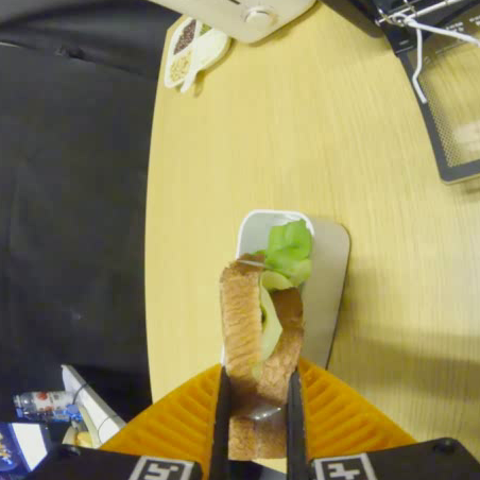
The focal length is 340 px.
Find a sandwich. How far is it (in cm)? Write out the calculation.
Pixel: (264, 352)
Endpoints: (223, 338), (303, 342)
Span in pixels = √((303 − 223)² + (342 − 338)²) = 80 px
True span ≈ 3.2 cm
Distance from the camera = focal length × true span / span in pixels = 340 × 3.2 / 80 = 13.6 cm
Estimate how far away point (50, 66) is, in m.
0.625
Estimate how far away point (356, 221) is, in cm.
24.2
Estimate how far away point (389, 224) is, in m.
0.222
